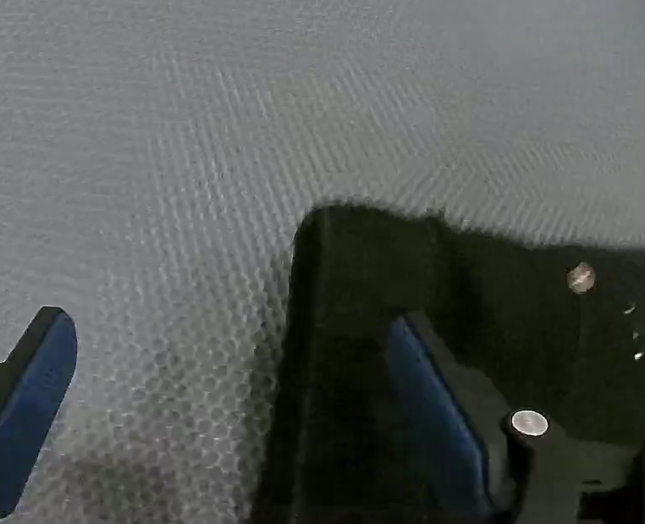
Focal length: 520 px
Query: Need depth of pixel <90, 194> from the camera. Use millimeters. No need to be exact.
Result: 194 millimetres
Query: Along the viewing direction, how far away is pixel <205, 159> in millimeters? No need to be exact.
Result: 213 millimetres
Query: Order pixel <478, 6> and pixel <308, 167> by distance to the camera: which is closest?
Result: Pixel <308, 167>
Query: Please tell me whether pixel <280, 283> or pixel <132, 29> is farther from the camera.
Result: Pixel <132, 29>
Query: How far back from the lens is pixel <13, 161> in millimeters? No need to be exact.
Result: 191 millimetres
